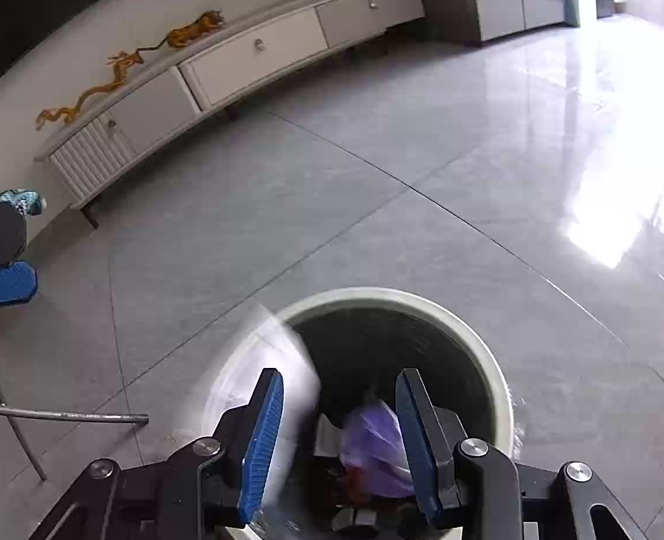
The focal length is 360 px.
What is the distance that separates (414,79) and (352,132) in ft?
1.428

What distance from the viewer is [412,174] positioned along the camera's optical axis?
2.703 feet

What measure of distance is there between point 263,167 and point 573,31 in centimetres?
196.2

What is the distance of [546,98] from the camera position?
36.67 inches

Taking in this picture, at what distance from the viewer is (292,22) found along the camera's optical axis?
46.95 inches

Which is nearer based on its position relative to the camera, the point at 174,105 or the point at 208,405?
the point at 208,405

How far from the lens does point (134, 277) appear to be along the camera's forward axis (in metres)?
0.892

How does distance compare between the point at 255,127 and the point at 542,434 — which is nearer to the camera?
the point at 542,434

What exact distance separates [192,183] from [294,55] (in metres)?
0.686

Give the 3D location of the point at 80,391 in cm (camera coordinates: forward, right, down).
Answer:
(68.5, -61.9, 28.7)

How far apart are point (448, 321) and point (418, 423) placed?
0.195 m

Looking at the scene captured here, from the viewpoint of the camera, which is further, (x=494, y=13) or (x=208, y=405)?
(x=494, y=13)

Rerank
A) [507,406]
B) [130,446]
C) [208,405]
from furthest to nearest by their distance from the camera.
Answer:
[130,446] → [208,405] → [507,406]

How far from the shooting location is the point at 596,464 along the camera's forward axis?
0.333 metres

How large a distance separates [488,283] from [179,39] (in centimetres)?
139.8

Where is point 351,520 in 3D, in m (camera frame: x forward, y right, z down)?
(0.287, 0.018, 0.242)

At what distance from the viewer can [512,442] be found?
0.193 m

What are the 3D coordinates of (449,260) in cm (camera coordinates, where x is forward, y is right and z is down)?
(63.1, 21.2, -1.9)

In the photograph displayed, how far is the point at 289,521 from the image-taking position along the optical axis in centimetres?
25.6

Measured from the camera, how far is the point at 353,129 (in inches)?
41.24

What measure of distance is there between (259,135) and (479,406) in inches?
47.19

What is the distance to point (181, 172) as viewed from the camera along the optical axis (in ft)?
3.994

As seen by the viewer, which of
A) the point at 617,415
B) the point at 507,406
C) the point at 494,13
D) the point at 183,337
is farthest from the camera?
the point at 494,13
